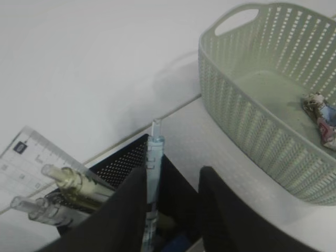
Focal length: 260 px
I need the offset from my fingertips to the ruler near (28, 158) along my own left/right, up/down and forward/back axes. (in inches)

2.7 inches to the left; 0.4 inches up; 0.2 inches forward

